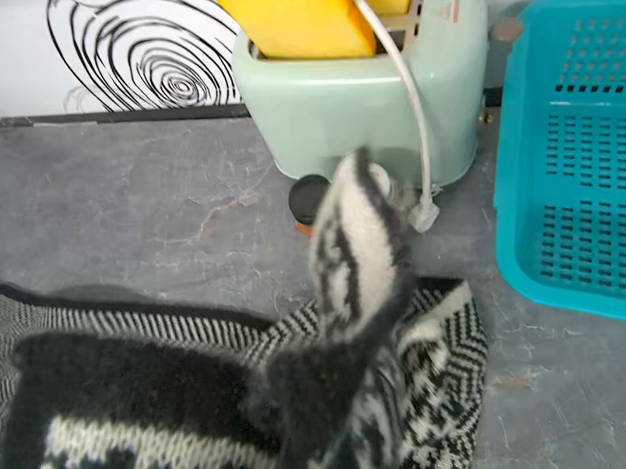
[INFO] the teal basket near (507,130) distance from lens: 32.4 centimeters
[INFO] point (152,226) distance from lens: 53.0 centimeters
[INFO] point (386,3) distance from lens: 32.7 centimeters
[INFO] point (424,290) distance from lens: 39.8 centimeters
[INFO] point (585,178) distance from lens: 38.5 centimeters
